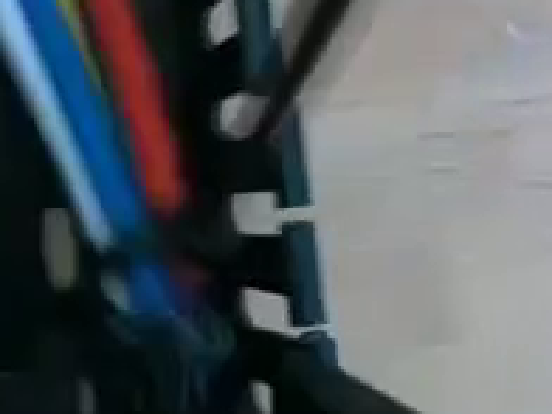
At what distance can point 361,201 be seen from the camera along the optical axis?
164 millimetres

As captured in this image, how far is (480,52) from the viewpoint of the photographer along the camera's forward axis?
0.565ft

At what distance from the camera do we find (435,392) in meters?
0.17

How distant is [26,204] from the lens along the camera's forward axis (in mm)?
117

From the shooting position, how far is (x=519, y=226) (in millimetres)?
174

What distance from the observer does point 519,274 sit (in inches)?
6.86

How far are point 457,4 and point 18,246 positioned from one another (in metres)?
0.09

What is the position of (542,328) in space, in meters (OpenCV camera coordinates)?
(0.046, 0.022, 0.176)

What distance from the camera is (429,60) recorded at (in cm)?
16.9

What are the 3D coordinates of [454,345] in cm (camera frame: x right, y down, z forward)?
(3.0, 2.4, 17.0)

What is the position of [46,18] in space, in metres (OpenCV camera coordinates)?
(-0.027, -0.022, 0.103)

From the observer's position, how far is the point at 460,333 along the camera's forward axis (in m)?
0.17

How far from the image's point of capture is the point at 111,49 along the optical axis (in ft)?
0.36
